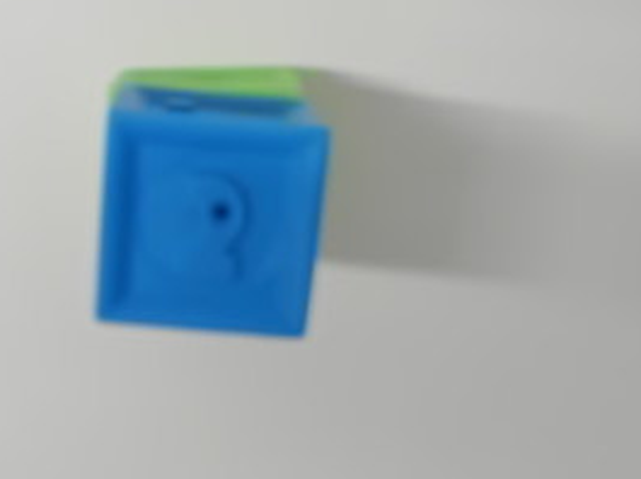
the blue plastic cube width, estimated: 52 mm.
